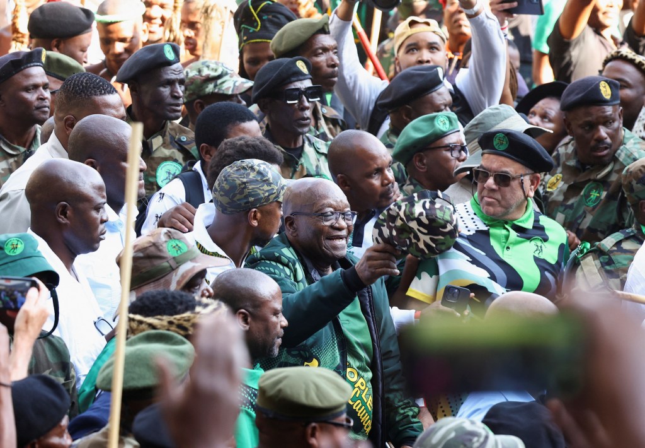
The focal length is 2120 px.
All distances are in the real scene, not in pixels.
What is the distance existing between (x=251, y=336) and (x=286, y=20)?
7.63m

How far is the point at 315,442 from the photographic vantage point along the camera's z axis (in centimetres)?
636

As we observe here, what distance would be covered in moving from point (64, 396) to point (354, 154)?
574 cm

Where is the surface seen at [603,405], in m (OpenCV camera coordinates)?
(0.62, 0.40, 4.72)

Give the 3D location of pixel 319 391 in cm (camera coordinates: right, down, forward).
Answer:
(-1, 50, 640)

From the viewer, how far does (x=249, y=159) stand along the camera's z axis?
34.3 ft

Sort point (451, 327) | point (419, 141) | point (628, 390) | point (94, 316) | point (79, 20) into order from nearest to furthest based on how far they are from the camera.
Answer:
1. point (628, 390)
2. point (451, 327)
3. point (94, 316)
4. point (419, 141)
5. point (79, 20)

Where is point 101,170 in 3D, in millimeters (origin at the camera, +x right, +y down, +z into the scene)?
(-1130, -272, 10867)

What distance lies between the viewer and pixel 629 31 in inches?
687

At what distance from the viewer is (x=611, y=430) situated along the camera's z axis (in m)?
4.71

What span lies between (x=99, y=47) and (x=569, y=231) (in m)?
5.64

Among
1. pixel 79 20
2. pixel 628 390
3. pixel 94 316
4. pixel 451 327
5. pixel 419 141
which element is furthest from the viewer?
pixel 79 20

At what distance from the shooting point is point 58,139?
38.6ft

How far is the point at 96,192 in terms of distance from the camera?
9.59 meters

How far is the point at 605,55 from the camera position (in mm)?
16516

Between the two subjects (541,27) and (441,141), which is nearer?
(441,141)

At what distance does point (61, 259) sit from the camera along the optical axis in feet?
30.8

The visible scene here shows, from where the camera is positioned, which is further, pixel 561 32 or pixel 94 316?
pixel 561 32

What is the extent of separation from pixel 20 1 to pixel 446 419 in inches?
404

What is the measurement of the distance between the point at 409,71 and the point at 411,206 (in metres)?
5.69

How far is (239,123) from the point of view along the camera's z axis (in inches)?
482

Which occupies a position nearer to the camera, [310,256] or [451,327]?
[451,327]

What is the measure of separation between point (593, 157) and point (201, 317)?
6438 mm
